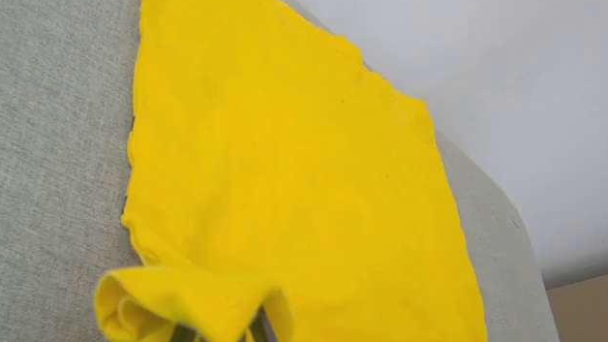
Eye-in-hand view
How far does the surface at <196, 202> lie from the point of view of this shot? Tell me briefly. The distance from the camera to the surface at <196, 202> is 8.5 inches.
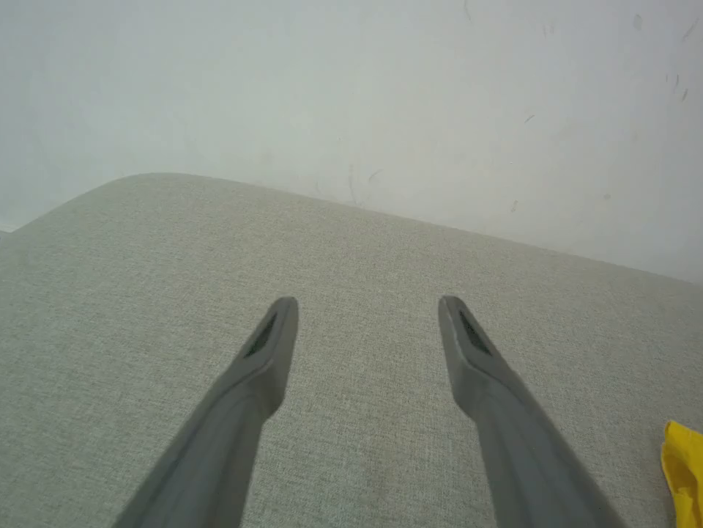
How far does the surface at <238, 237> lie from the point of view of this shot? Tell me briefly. The distance from the camera to the surface at <238, 237> is 14.5 inches.
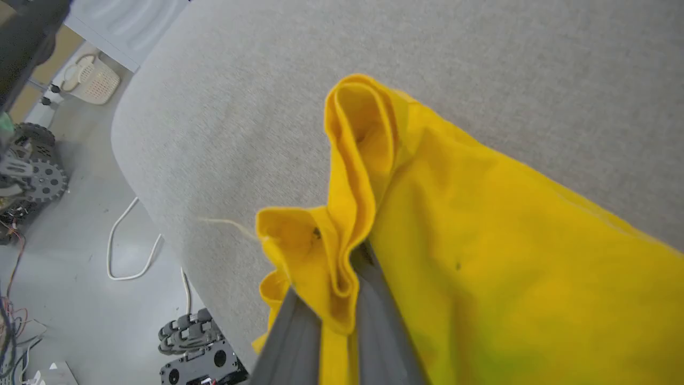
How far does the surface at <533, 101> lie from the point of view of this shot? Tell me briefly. The distance from the camera to the surface at <533, 101> is 5.1 inches.
